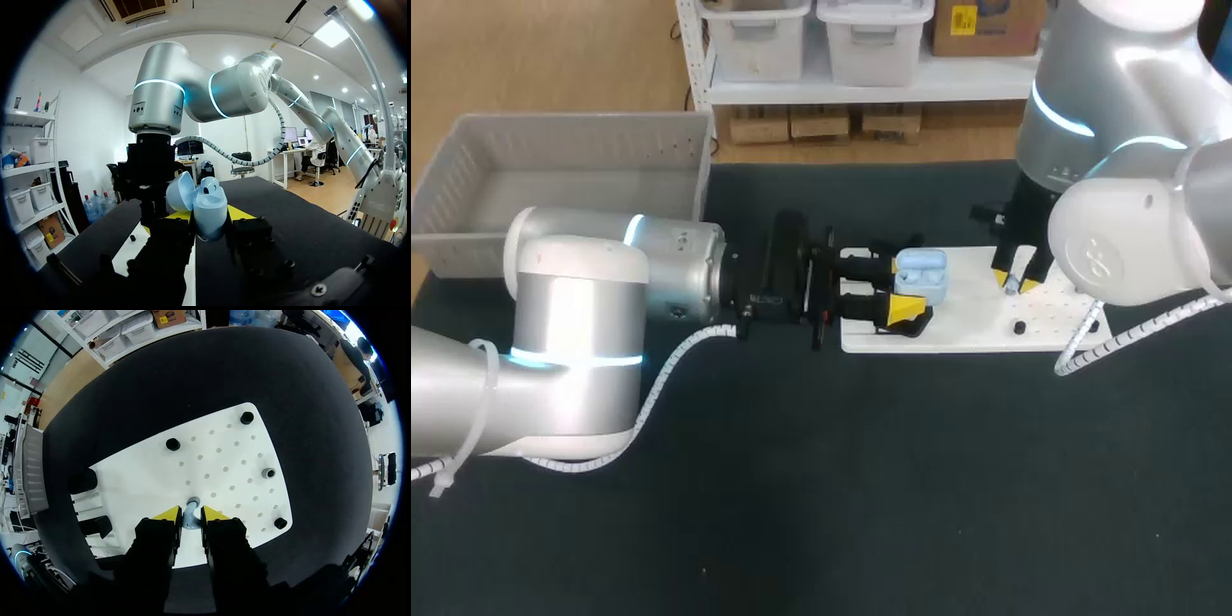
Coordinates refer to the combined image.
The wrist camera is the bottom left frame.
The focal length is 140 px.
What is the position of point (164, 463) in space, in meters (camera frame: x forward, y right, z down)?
(0.135, -0.032, 0.005)

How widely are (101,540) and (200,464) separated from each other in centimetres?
18.2

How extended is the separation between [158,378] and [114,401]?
0.240 feet

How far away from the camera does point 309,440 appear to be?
0.419 feet

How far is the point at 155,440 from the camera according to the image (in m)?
0.138

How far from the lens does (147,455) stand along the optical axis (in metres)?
0.137

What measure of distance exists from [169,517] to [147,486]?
59 millimetres

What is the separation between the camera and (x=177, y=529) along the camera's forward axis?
82 millimetres

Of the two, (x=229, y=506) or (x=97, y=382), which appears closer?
(x=229, y=506)

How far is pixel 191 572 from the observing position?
0.126 metres

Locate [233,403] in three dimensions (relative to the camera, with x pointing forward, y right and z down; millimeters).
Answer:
(140, 43, -62)

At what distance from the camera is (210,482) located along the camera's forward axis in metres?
0.130

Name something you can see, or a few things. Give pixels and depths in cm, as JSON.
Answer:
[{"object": "earbud", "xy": [191, 522], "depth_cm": 9.2}]

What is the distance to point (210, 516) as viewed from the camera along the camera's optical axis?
0.088 metres

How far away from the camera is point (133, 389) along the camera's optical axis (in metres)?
0.155

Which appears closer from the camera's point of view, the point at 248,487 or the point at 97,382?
the point at 248,487

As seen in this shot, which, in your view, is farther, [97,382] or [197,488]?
[97,382]

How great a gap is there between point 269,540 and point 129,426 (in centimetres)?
22.2
